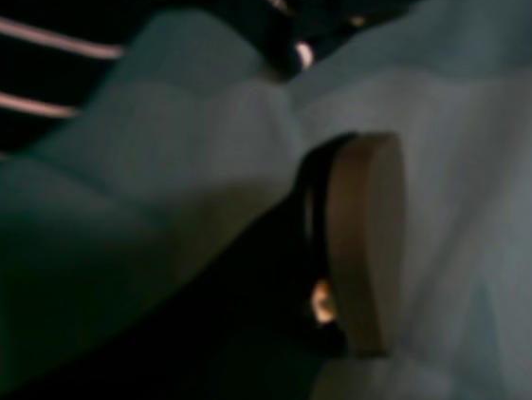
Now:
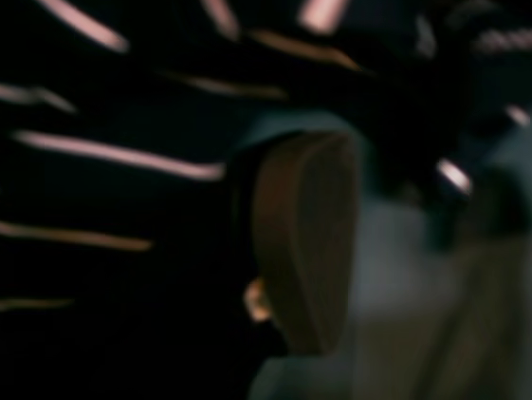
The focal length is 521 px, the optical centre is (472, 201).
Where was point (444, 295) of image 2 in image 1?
[290, 145]
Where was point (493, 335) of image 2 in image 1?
hidden
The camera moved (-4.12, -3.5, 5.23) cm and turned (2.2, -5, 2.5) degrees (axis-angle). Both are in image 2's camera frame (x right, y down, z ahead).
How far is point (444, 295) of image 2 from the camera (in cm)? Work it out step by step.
Same point in image 1: (290, 145)
Lens distortion: small
With the camera's turn undone = (290, 145) rotated by (-2.2, 5, -2.5) degrees = (338, 173)
Shift in y = 173 - 295 = -122 px
Pixels from centre = 173 - 201 = -28 px
Depth = (focal length * move down - pixels from centre * move ahead) / shift = (521 * (-3.5) - (-28) * 5.23) / (-122) = (-1823.5 - (-146.44)) / (-122) = -1677.06 / (-122) = 13.7 cm
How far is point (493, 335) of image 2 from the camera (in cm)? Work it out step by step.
Same point in image 1: hidden, so can't triangulate
Depth ≈ 13.3 cm
